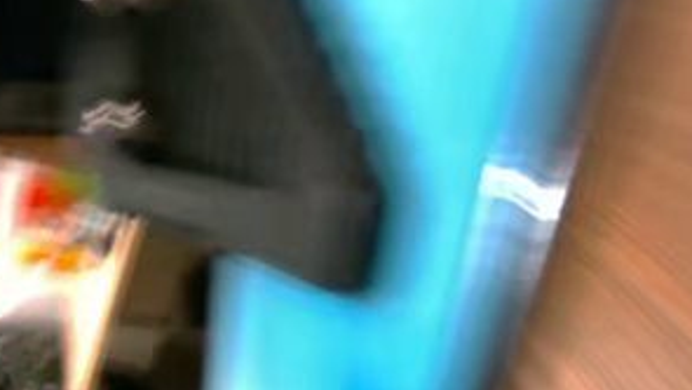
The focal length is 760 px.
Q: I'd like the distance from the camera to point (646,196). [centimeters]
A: 37.2 cm
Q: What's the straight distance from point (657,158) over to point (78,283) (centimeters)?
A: 223.0 cm
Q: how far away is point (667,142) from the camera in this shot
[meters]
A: 0.367 m
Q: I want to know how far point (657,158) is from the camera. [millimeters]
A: 371 mm
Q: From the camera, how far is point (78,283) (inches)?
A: 93.0 in
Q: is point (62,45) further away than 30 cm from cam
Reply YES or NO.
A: NO
